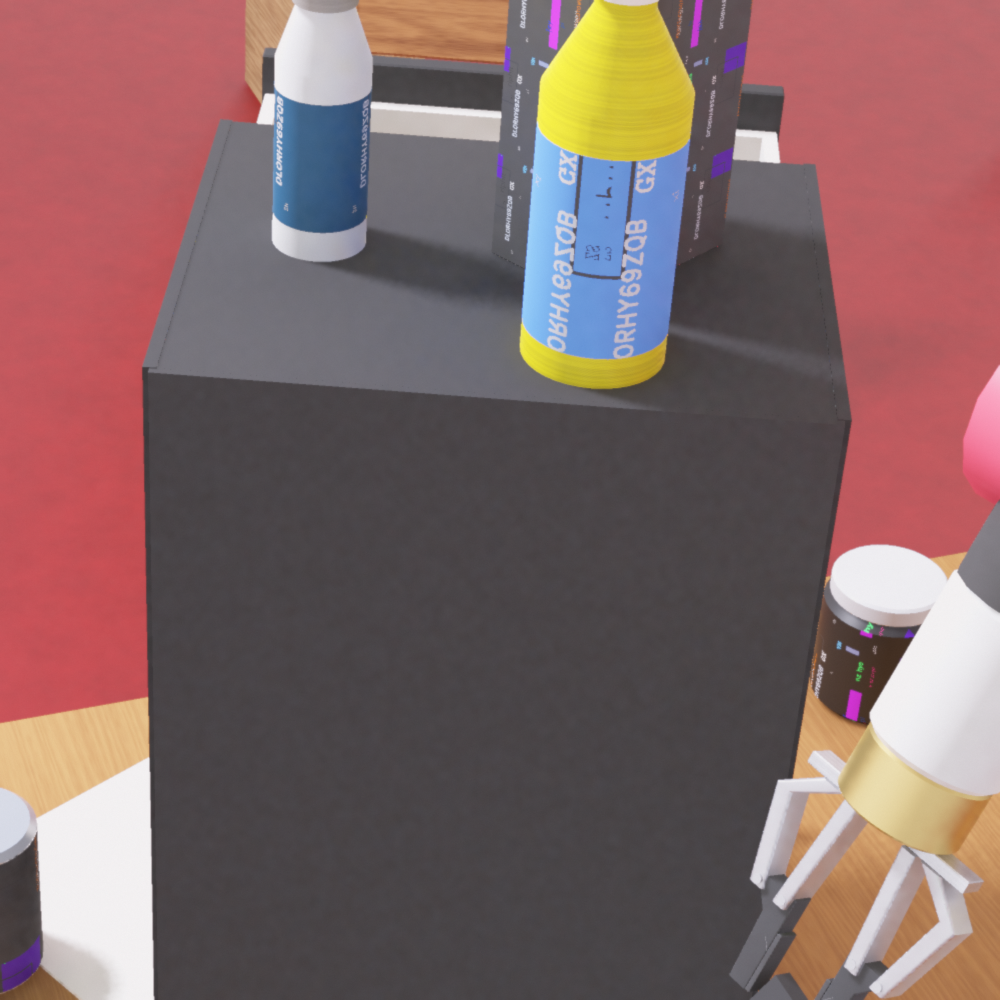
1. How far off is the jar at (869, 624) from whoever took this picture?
Estimated at 1.74 metres.
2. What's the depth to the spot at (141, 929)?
The camera is 1.57 metres from the spot at (141, 929).
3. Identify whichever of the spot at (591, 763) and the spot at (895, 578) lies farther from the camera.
The spot at (895, 578) is farther.
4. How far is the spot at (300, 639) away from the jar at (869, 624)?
roughly 0.67 metres
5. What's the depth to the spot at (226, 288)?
Roughly 1.16 metres from the viewpoint.
